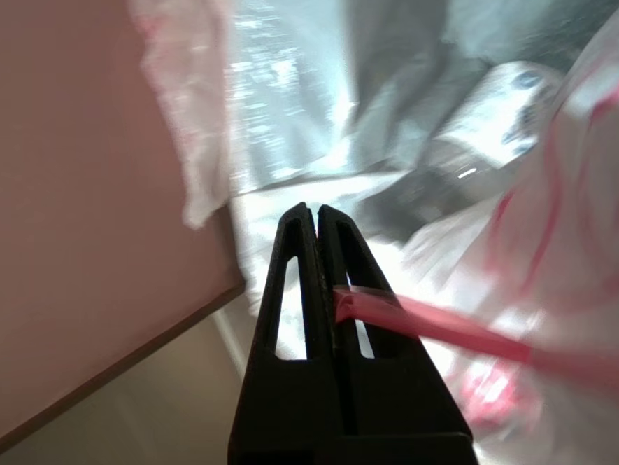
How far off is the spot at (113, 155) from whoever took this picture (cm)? 63.7 cm
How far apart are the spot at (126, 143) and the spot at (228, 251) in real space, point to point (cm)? 26.6 cm
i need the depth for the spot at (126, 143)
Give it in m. 0.647 m
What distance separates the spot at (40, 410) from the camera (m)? 0.651 m
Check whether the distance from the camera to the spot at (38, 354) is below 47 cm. no
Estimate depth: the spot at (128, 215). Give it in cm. 67.3 cm
